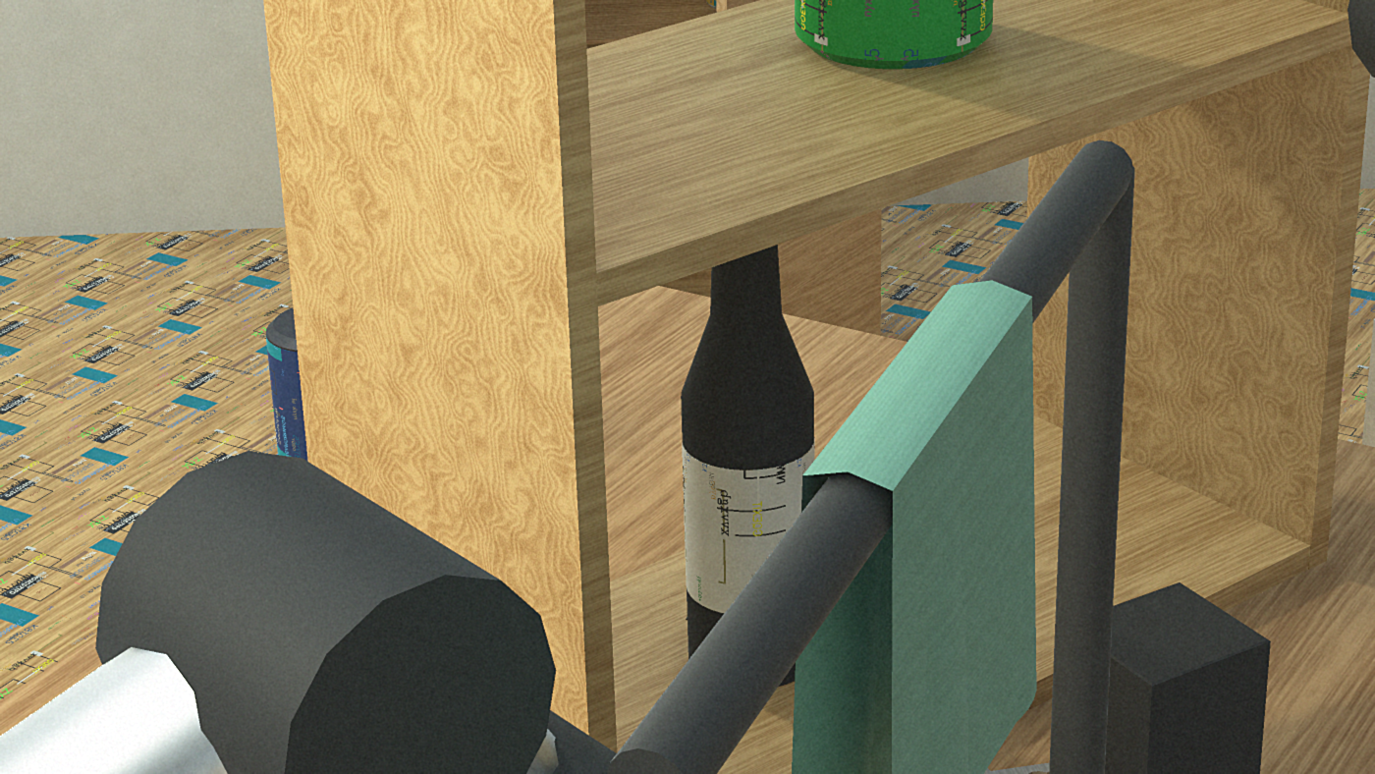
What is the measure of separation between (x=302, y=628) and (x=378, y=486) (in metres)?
0.35

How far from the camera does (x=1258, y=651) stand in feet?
3.75

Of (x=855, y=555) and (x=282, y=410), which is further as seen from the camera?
(x=282, y=410)

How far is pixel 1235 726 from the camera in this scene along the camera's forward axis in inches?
45.45

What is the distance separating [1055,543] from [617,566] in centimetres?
22.2

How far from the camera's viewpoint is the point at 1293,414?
4.455 ft

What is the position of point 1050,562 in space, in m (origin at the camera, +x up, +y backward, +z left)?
(-0.087, -1.367, -0.181)

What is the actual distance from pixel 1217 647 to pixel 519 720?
15.17 inches

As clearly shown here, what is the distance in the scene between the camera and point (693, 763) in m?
0.62

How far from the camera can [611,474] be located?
1491mm

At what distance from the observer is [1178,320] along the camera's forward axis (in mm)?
1402

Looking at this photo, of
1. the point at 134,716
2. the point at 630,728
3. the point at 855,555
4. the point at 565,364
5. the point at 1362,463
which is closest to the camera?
the point at 855,555

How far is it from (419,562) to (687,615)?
455mm

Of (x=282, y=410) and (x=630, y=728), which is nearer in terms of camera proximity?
(x=630, y=728)

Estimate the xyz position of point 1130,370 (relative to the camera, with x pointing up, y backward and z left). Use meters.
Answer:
(0.009, -1.441, -0.233)

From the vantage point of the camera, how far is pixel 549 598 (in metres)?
1.08

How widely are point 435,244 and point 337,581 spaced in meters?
0.27

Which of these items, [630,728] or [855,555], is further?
[630,728]

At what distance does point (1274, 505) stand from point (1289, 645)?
96 millimetres

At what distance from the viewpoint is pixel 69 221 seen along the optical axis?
153.34 inches

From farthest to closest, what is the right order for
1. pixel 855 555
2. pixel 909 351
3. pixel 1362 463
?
pixel 1362 463
pixel 909 351
pixel 855 555

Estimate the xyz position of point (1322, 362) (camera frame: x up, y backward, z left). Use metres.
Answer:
(0.012, -1.333, -0.308)

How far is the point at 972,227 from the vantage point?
384.7 centimetres
